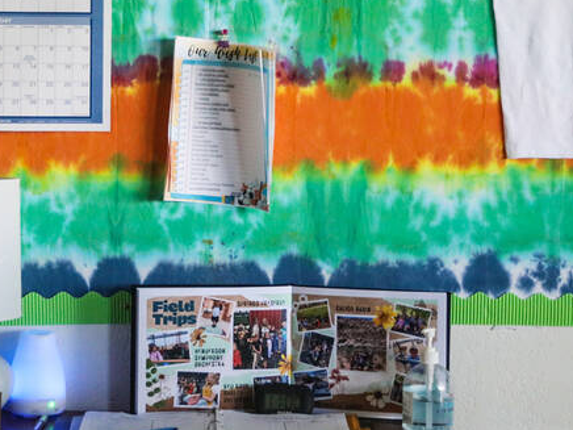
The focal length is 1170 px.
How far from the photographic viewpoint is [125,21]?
6.86 feet

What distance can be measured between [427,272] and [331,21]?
49 centimetres

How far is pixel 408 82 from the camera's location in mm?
2117

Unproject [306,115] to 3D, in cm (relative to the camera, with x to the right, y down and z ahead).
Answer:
(4, -18, 211)

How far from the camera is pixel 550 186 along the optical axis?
214cm

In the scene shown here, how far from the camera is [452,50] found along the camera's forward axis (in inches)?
83.5

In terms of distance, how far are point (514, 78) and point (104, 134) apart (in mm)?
749

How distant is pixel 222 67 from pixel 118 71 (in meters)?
0.19

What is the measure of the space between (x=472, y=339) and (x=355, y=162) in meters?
0.39

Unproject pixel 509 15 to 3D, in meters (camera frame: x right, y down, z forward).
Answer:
(0.40, -0.36, 2.11)

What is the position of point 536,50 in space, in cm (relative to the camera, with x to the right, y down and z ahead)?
(45, -30, 211)

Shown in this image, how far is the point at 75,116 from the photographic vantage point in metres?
2.09

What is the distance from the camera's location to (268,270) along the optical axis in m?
2.13

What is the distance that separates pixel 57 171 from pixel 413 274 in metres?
0.67

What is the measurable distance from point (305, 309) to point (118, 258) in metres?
0.35

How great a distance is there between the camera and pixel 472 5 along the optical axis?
6.94 ft

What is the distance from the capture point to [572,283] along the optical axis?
2156 mm

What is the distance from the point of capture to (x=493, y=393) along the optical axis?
218cm
